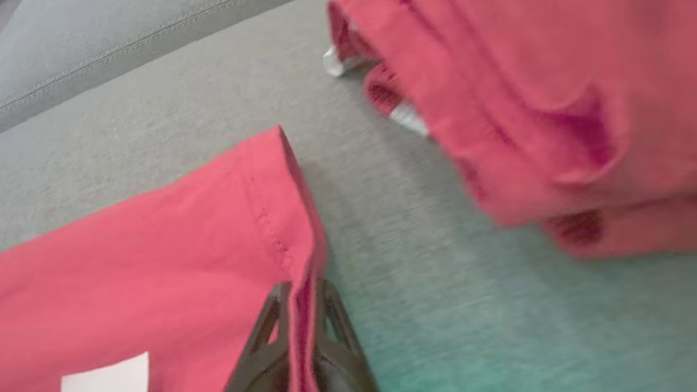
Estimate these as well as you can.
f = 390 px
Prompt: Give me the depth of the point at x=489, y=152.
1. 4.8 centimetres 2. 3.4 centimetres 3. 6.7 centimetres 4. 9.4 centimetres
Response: 4

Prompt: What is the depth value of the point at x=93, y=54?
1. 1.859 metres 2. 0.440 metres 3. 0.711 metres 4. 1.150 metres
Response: 2

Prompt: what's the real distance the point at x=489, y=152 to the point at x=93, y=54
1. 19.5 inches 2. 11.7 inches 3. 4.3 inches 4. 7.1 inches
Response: 1

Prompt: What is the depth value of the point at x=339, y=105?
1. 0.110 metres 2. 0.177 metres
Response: 2

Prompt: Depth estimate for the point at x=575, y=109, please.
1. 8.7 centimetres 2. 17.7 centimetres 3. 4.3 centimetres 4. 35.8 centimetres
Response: 1

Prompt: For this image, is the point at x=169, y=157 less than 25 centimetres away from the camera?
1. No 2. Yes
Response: 2

